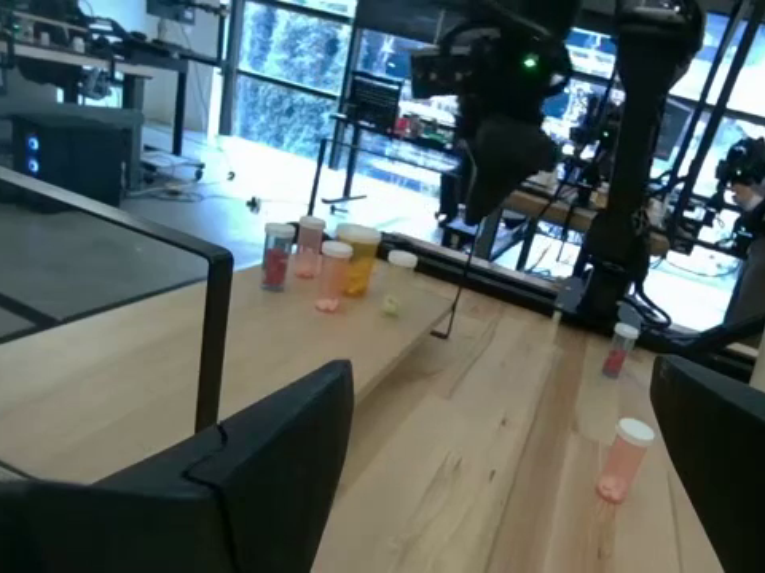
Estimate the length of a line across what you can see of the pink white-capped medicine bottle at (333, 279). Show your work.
True span ~ 6.7 cm
Opposite edges: (330, 313), (338, 241)
Apparent span = sqrt((338 - 330)**2 + (313 - 241)**2) = 72 px
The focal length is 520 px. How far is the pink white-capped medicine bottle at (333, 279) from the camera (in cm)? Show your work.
Distance from the camera = focal length * true span / apparent span = 520 * 6.7 / 72 = 48.4 cm
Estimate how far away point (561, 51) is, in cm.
38.2
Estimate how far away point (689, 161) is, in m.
3.149
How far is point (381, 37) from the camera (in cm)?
365.3
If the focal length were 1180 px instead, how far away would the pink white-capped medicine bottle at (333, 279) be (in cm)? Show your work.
Distance from the camera = focal length * true span / apparent span = 1180 * 6.7 / 72 = 109.8 cm
